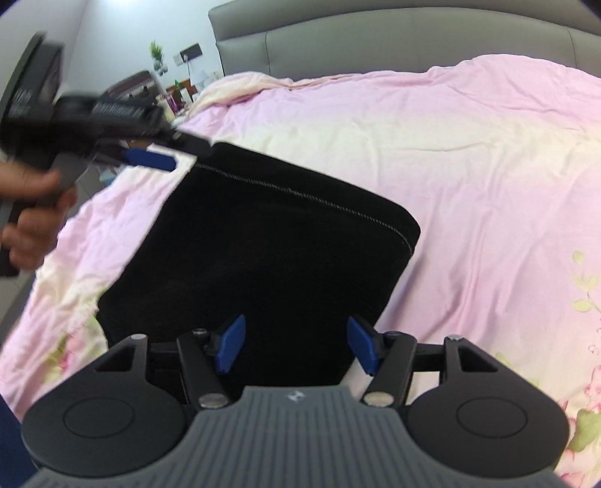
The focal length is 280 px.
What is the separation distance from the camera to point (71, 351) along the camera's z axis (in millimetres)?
293

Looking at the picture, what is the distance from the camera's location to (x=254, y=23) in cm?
95.2

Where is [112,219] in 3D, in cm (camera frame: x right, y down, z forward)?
(-43.6, -8.1, 53.4)

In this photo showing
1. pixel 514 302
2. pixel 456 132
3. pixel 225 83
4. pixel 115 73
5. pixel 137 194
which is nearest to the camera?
pixel 514 302

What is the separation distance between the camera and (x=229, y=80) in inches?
32.72

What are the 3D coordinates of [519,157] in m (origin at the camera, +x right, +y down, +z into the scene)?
(0.343, -0.154, 0.327)

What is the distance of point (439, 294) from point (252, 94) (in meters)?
0.864

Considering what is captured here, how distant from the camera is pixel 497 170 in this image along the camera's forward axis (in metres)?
0.329

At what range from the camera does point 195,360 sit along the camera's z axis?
77 millimetres

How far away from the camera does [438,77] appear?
1.945ft

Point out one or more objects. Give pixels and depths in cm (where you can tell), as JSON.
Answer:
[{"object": "pink bed cover", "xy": [470, 169], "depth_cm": 34.9}, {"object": "black pants", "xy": [259, 244]}]

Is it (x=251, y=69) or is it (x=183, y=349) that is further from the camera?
(x=251, y=69)

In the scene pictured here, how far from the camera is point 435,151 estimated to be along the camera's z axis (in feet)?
1.308

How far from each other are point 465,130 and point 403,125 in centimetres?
12.1

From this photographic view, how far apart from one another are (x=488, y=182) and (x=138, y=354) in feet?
1.377

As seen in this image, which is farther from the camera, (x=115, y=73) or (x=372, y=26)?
(x=115, y=73)

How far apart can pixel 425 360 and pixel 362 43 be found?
42.32 inches

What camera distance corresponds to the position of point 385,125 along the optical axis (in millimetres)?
479
